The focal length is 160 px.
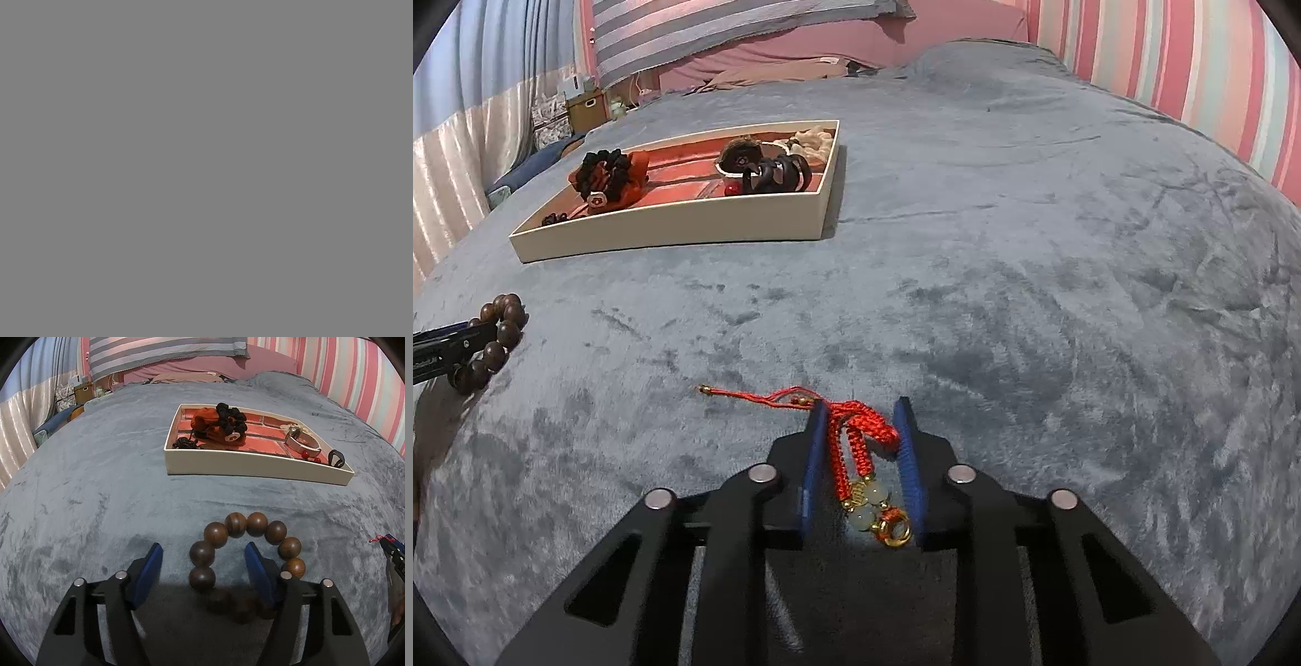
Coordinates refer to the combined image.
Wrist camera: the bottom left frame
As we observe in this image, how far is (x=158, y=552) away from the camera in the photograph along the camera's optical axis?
102mm

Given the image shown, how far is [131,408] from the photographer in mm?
434

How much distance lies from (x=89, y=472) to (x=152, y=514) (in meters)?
0.15

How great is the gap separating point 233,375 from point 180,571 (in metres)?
1.85

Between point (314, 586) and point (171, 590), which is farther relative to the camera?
point (171, 590)

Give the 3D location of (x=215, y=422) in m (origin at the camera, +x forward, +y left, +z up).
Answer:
(0.211, -0.019, 0.120)

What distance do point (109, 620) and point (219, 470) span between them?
181 millimetres

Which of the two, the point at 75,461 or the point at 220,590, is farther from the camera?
the point at 75,461

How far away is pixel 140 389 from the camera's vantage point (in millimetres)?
770

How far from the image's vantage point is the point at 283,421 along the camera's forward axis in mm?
348

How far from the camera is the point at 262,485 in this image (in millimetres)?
183

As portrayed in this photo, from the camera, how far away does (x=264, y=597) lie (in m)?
0.07

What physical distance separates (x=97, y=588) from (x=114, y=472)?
172 millimetres

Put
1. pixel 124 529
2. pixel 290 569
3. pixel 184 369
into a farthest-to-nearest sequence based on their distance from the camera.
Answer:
1. pixel 184 369
2. pixel 124 529
3. pixel 290 569

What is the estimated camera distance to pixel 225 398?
549 mm

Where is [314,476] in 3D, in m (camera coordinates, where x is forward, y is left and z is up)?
(0.195, -0.175, 0.042)

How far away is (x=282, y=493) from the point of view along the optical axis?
17.5cm
